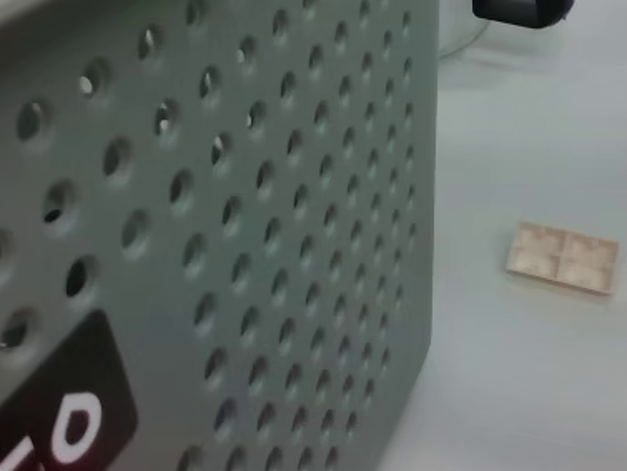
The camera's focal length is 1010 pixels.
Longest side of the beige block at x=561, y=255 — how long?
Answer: I make the beige block at x=561, y=255 about 3.2 cm.
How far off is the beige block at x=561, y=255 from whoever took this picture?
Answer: That's 30.3 cm.
